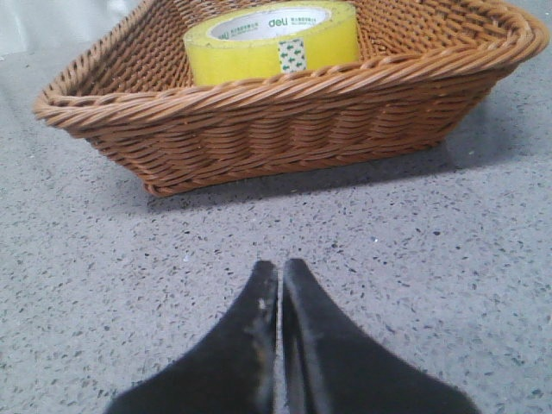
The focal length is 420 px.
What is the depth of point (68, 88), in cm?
22.0
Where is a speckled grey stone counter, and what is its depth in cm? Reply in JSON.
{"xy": [414, 260], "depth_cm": 17.8}
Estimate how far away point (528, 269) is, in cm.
16.7
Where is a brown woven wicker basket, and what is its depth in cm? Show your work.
Pixel: (260, 130)
Edges: (38, 97), (482, 97)
Size in the image = 482 - 38 = 444 px
Real size ≈ 21.7 cm
Distance from the camera = focal length · real size / size in the image = 420 · 21.7 / 444 = 20.5 cm
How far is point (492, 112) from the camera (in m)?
0.270
